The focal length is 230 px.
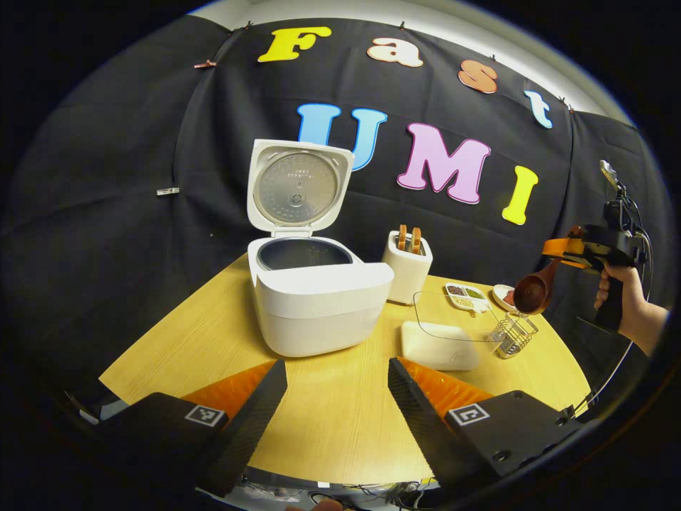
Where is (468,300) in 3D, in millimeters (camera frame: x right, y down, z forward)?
(419, 164, 644)

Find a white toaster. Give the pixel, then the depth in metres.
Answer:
(408,265), 0.556 metres

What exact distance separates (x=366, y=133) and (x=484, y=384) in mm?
926

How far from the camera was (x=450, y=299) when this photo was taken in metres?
0.670

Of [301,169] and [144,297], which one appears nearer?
[301,169]

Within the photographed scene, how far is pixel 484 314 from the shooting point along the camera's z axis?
604 millimetres

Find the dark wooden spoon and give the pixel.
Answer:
[533, 293]

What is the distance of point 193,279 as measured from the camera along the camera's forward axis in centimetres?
85.8

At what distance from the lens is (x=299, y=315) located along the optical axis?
31.3 cm

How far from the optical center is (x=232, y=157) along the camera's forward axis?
2.409 ft

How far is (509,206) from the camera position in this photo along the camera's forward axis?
0.741 metres

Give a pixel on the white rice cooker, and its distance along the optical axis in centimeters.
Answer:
[319,301], 31.2 centimeters

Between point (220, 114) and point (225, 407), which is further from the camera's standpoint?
point (220, 114)

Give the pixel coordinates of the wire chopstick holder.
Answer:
[514, 334]

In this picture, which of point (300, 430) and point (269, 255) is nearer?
point (300, 430)

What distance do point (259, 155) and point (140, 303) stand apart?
0.780 metres

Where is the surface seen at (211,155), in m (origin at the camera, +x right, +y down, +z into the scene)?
(-0.511, -0.460, 0.723)

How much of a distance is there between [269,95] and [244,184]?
17.14 inches

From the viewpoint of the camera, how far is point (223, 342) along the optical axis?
37.5 cm

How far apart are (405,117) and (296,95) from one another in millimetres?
424

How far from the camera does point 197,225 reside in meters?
0.812
